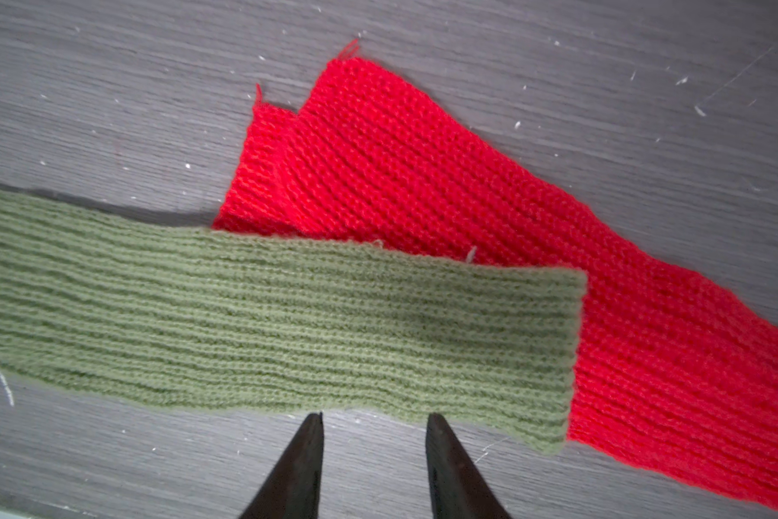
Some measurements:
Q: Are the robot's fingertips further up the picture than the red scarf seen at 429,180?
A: no
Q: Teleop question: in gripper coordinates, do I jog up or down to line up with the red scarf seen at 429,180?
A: up
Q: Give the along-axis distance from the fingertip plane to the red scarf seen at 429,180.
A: 3.3in
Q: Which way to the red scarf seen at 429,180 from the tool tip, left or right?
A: right
